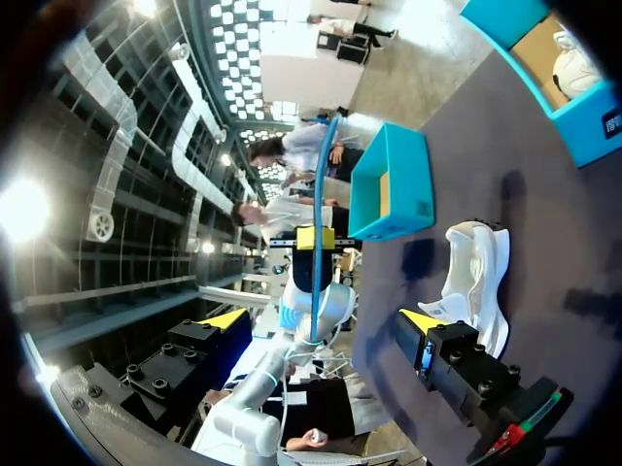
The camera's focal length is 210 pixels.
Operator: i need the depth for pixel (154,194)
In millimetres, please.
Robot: It's roughly 3860mm from the lens.
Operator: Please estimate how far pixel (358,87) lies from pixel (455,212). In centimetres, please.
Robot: Approximately 576.7cm.
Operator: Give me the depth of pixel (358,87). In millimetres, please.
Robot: That's 4444mm.
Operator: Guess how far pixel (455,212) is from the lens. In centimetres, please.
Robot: Pixel (455,212) sits about 41.0cm away.
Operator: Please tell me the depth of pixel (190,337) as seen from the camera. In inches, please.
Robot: Around 2.4in.
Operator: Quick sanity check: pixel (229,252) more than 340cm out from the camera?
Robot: yes
